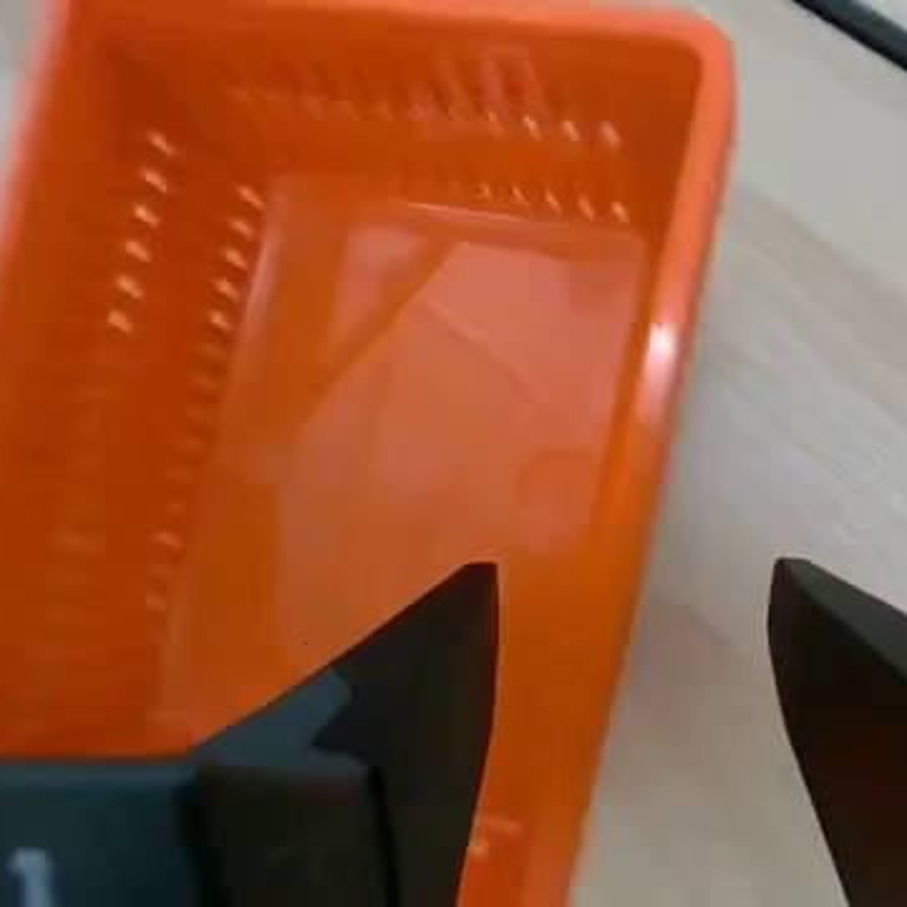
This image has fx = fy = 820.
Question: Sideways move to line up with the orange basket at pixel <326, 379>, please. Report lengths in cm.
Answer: Taken left-right from the claw, the orange basket at pixel <326, 379> is located 5.9 centimetres left.

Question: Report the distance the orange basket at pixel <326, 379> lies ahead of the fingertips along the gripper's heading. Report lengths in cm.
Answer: To be level with the orange basket at pixel <326, 379>, the gripper must still advance 7.6 centimetres.

